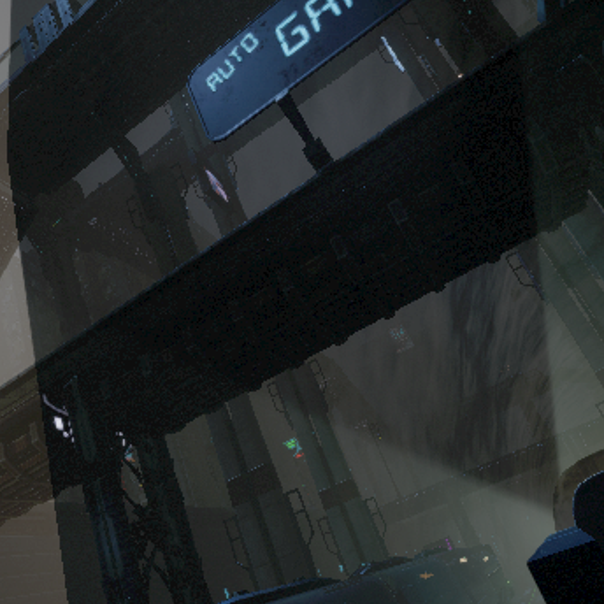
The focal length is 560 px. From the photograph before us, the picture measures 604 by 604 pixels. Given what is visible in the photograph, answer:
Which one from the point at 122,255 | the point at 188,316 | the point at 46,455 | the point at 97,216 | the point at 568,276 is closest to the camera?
the point at 188,316

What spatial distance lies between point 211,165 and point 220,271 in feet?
104

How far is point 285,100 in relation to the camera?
434 inches

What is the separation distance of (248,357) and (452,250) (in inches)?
197

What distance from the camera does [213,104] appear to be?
11706mm

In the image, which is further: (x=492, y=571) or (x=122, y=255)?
(x=122, y=255)

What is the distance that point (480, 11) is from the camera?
24439 millimetres

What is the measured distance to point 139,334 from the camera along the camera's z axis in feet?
44.1

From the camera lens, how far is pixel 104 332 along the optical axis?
1357 cm

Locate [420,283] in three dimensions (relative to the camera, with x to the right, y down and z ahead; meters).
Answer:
(2.63, -0.32, 13.34)

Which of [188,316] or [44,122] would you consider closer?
[188,316]

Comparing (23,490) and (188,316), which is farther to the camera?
(23,490)

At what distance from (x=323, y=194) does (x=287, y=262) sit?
5.29ft

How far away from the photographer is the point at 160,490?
15566 millimetres

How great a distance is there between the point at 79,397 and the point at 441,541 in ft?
125

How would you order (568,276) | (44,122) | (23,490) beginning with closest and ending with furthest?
(23,490) < (44,122) < (568,276)

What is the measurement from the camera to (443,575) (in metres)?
20.8

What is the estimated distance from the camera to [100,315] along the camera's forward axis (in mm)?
68920

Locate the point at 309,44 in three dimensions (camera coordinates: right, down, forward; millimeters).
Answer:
(64, -4572, 11131)

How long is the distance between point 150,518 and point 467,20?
22.1 metres

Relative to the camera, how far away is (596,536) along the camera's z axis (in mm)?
4963

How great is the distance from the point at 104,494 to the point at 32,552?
1604cm

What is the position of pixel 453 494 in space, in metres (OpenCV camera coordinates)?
(16.69, 21.58, 61.87)
